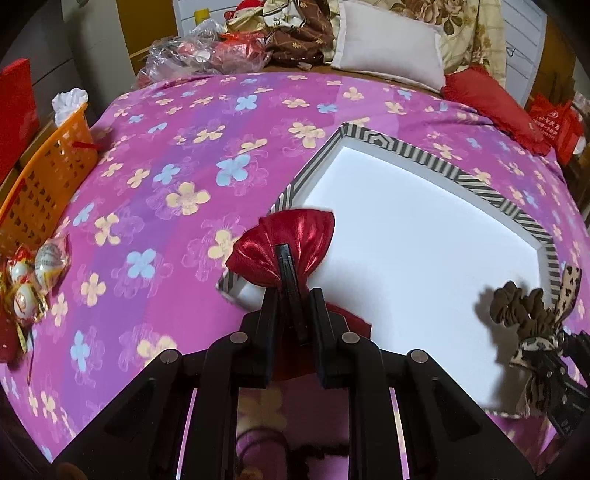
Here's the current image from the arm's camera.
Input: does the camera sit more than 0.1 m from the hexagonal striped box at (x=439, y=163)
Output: yes
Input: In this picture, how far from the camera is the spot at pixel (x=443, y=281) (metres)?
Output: Along the camera's viewing axis, the spot at pixel (x=443, y=281) is 0.168 m out.
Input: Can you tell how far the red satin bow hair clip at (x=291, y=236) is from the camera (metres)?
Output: The range from the camera to the red satin bow hair clip at (x=291, y=236) is 0.128 m.
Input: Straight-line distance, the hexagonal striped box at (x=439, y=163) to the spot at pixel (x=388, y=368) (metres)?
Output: distance from the hexagonal striped box at (x=439, y=163) to the spot at pixel (x=388, y=368) is roughly 0.233 m
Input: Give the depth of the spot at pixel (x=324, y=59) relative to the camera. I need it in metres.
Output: The spot at pixel (x=324, y=59) appears at a camera distance of 0.565 m.
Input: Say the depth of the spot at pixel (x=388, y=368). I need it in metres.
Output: The distance between the lens and the spot at pixel (x=388, y=368) is 0.067 m.
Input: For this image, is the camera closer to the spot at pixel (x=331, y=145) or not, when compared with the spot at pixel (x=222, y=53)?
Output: yes
